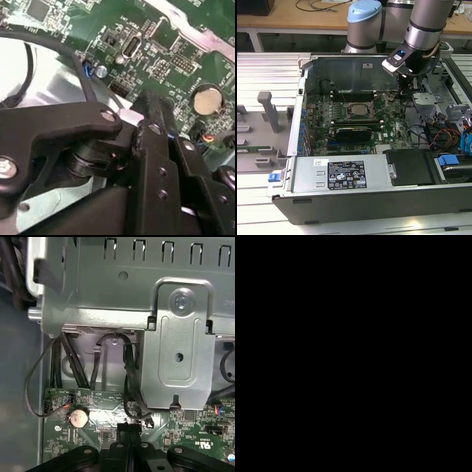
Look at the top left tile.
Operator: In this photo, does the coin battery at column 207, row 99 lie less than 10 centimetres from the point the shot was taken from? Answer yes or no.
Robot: No.
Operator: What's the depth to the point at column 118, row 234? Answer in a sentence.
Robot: I'd say 7.2 centimetres.
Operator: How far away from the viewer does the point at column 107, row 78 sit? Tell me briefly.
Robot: Close to 21.1 centimetres.
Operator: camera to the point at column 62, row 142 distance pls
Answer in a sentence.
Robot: That's 9.8 centimetres.
